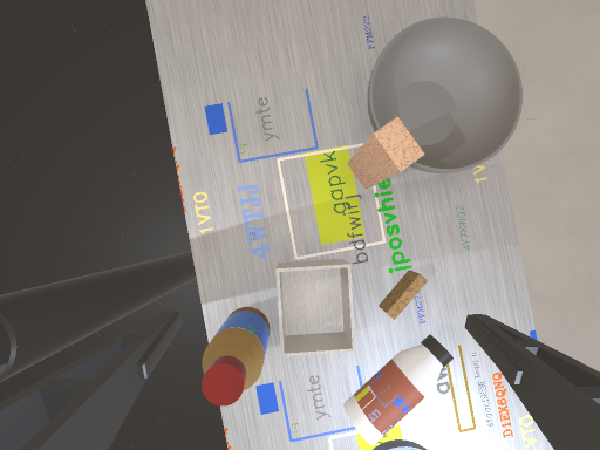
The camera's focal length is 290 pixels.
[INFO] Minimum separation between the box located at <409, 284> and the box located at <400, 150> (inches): 4.0
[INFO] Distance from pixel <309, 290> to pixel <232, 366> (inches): 5.1
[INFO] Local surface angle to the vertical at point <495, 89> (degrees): 33
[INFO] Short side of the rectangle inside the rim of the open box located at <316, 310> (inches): 2.5
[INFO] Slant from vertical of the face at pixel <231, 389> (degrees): 90
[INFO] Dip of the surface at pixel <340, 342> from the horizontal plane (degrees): 90
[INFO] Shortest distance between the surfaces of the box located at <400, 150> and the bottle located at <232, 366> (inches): 6.9
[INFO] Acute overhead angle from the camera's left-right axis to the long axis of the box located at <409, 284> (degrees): 49
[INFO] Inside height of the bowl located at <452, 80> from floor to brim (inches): 1.8
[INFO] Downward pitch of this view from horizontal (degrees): 88
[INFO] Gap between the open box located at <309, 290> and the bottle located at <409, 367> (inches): 1.8
